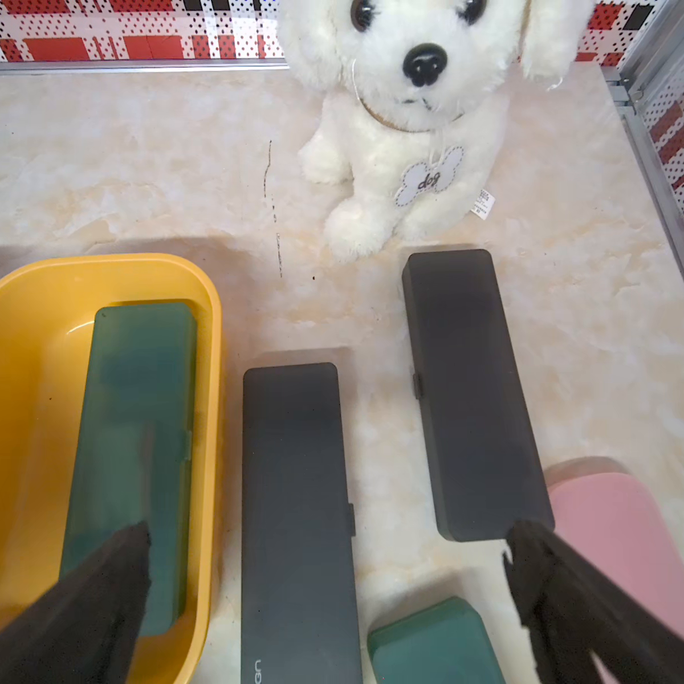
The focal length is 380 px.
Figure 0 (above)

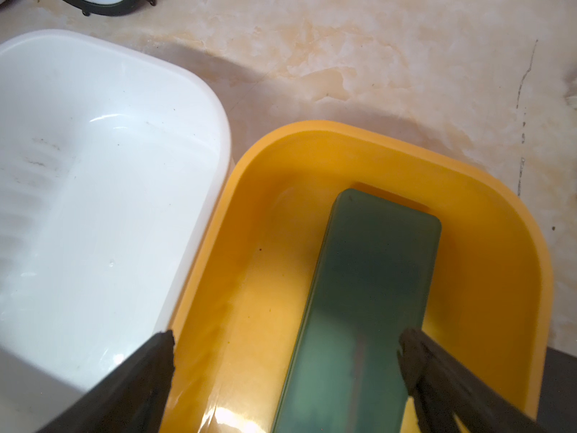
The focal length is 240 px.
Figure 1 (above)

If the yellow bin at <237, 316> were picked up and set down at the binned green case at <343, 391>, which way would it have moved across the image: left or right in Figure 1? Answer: Right
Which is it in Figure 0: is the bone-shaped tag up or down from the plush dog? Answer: Down
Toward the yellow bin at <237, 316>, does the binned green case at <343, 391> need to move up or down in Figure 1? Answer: Up
